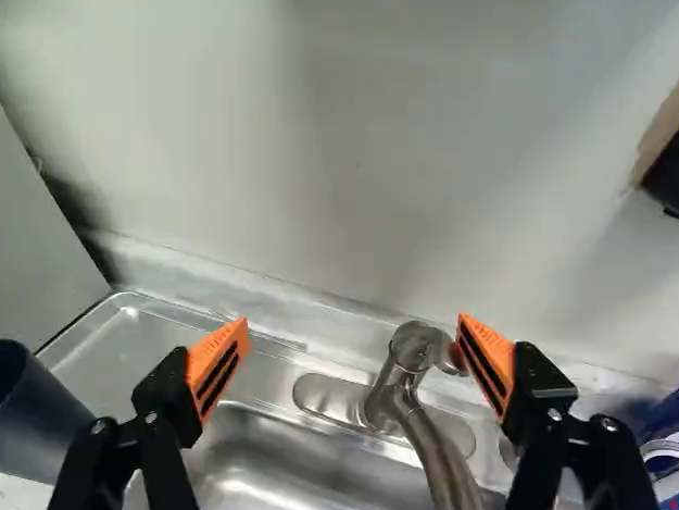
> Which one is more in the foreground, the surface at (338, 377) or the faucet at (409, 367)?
The faucet at (409, 367)
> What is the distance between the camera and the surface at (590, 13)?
About 16.8 centimetres
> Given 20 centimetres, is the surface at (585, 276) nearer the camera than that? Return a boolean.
False
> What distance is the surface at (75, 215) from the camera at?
About 46.8 centimetres
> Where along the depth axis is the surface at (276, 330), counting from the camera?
About 45.1 centimetres
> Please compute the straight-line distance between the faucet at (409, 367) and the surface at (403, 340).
About 2.7 centimetres
